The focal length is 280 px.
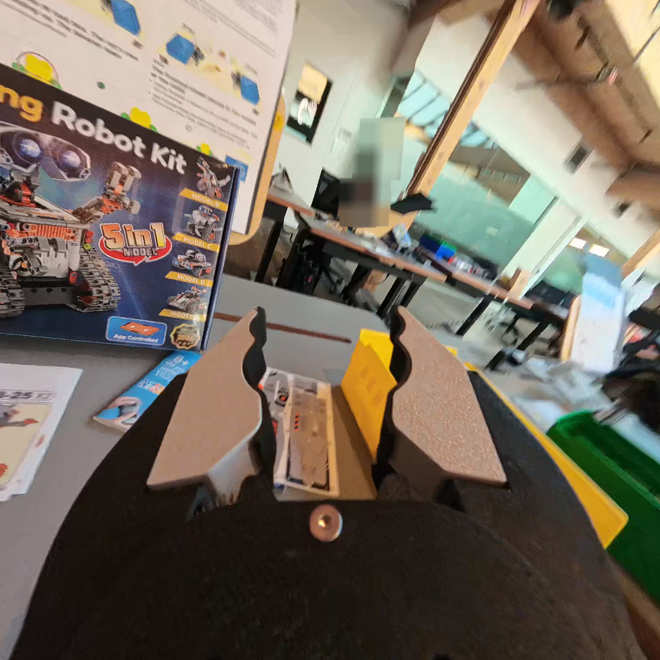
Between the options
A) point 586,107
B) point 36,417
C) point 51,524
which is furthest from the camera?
point 586,107

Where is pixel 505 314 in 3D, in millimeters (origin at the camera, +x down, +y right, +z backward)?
(-272, 3121, -4924)

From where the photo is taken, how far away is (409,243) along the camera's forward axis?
237.8 centimetres

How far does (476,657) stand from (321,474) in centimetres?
28.6

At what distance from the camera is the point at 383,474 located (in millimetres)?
319

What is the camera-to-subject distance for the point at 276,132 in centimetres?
39.1

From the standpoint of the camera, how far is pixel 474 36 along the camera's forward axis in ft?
10.910

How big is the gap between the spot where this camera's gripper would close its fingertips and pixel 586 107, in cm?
656.6

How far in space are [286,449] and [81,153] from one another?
13.57 inches

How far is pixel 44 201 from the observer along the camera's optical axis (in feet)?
0.809

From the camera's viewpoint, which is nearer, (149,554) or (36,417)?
(149,554)

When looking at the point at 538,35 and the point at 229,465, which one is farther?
the point at 538,35

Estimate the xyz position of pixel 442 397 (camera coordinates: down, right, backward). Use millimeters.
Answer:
(20, 33, -81)

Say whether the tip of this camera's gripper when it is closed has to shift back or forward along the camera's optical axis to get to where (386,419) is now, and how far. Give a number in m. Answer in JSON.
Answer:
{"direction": "back", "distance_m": 0.079}

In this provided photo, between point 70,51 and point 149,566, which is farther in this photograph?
point 70,51

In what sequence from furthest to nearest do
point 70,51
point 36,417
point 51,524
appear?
1. point 70,51
2. point 36,417
3. point 51,524

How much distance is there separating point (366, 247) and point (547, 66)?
443.4 centimetres

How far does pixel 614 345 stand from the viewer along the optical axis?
0.977m

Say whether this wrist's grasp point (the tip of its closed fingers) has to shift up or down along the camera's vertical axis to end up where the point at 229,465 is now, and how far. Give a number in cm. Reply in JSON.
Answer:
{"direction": "down", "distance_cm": 4.5}

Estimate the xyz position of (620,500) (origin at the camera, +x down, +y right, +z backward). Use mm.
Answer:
(235, 400, -381)

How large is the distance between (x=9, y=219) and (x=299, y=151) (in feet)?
14.835

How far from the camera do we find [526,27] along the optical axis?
11.096 ft

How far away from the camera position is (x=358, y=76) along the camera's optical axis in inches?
146.09

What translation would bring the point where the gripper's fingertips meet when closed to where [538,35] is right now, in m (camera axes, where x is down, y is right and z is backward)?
(-3.670, 2.606, -3.311)

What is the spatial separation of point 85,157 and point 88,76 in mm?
124

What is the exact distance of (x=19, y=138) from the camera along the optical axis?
0.232 metres
